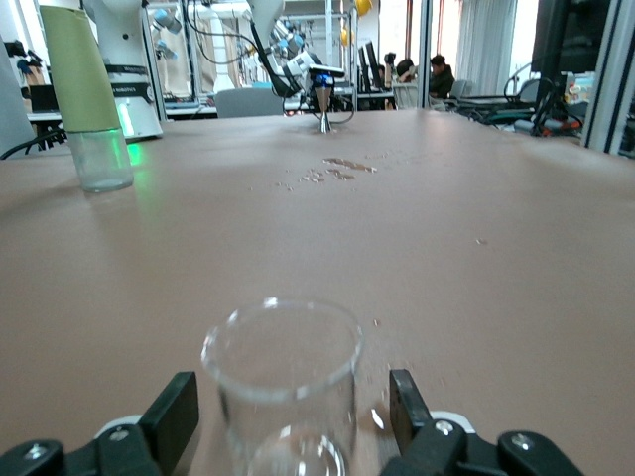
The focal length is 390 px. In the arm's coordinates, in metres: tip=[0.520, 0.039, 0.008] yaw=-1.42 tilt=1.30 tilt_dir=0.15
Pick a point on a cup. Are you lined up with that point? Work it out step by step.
Cup: pixel (283, 382)
Spot straight below the gripper: (295, 399)
Gap right in the picture ≈ -0.007 m
Gap up in the picture ≈ 0.018 m
Picture right, in the arm's axes = (cos(yaw), sin(yaw)) = (cos(-1.42), sin(-1.42)) = (0.150, -0.989)
Picture up, in the arm's axes = (-sin(yaw), cos(yaw)) = (0.989, 0.150)
Move = gap right × picture right + gap up × picture up = -0.007 × (0.150, -0.989) + 0.018 × (0.989, 0.150) = (0.017, 0.010) m
New position = tip + move = (0.520, 0.039) + (0.017, 0.010) = (0.537, 0.049) m
Length of the move = √(0.017² + 0.010²) = 0.01972 m
Lined up (within 0.02 m)? 0.01972 < 0.02, so yes
